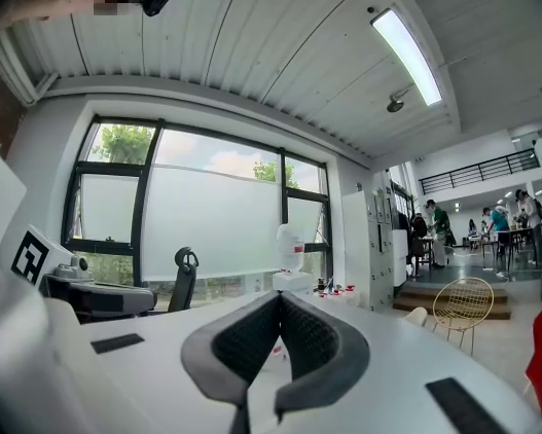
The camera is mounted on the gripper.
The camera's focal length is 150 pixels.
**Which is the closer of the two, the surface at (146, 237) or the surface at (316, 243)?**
surface at (146, 237)

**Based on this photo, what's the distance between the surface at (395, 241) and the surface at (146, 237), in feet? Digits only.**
11.4

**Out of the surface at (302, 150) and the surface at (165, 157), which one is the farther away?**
surface at (302, 150)

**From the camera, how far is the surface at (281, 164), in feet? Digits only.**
7.1

